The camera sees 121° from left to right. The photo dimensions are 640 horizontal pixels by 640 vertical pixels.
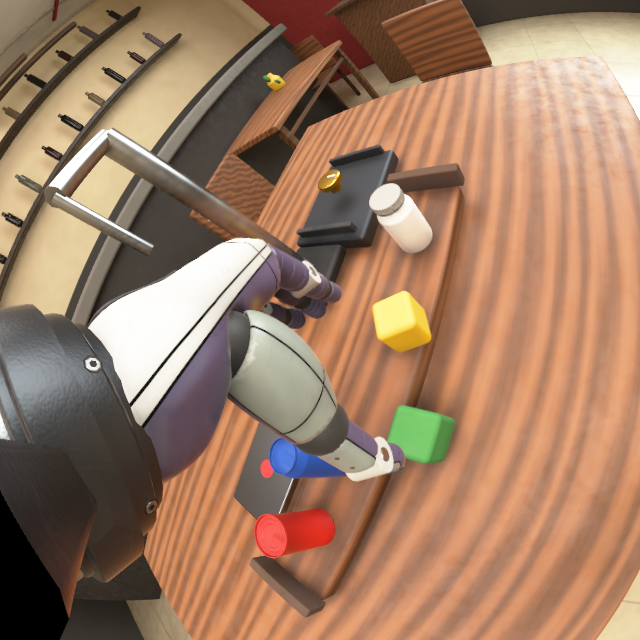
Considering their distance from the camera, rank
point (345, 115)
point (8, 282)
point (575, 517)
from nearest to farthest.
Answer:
point (575, 517)
point (345, 115)
point (8, 282)

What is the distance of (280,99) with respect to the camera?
5.586 feet

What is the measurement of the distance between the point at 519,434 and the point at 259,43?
3053mm

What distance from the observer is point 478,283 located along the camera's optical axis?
413mm

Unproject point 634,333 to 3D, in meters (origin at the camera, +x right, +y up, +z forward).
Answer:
(0.393, -0.017, 0.232)

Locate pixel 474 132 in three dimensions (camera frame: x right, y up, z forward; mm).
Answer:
(336, 408, 512)

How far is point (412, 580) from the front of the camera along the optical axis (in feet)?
0.966

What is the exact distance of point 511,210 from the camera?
0.409 m

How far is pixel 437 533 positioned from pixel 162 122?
3.482 m

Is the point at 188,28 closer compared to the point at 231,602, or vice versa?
the point at 231,602

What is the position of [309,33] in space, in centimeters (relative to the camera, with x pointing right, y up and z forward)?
(-13.3, 362.0, 261.1)

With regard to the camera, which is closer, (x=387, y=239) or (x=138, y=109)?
(x=387, y=239)

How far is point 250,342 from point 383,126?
0.881 m

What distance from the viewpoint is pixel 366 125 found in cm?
79.1

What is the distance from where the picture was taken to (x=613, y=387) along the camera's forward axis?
235 millimetres

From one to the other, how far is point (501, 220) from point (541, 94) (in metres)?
0.400

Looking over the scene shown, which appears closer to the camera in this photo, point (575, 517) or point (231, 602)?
point (575, 517)

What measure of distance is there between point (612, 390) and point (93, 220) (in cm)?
65.4

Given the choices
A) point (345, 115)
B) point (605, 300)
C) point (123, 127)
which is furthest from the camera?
point (123, 127)

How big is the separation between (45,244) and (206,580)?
2.729 m

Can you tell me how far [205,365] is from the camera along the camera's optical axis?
0.213 feet

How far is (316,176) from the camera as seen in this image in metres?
0.845

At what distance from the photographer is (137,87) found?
2.005 m
